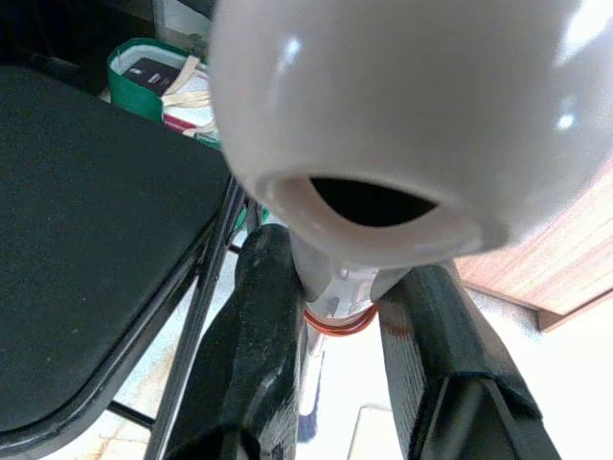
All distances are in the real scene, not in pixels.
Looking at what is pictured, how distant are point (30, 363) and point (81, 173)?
207 millimetres

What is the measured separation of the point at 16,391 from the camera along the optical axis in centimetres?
28.8

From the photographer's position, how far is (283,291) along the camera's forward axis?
71mm

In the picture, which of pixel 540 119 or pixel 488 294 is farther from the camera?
pixel 488 294

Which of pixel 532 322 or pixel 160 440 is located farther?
pixel 532 322

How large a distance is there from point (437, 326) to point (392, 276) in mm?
12

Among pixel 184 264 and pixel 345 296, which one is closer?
pixel 345 296

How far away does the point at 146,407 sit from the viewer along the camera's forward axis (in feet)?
2.17

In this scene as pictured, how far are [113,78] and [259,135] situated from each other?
86.5 centimetres

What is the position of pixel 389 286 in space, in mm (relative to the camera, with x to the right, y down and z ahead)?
(15, 11, 77)

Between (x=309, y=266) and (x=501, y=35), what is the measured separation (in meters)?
0.04

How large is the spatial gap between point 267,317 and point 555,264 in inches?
33.65

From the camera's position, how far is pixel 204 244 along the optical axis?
420 millimetres

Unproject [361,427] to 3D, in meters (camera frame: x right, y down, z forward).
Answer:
(0.091, 0.364, 0.715)

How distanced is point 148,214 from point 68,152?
0.412 feet

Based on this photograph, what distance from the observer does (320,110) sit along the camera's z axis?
4.8 centimetres

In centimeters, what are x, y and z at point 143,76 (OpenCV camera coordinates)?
(-36.3, -33.0, 83.3)

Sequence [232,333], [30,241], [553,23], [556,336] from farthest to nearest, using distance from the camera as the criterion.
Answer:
[556,336] > [30,241] > [232,333] > [553,23]

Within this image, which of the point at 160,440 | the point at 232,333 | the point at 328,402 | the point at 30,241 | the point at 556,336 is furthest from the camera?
the point at 556,336

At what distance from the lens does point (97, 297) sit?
1.128ft

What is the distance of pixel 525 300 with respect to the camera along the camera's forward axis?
2.869ft

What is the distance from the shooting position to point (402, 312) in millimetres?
72

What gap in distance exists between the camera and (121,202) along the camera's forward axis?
412mm
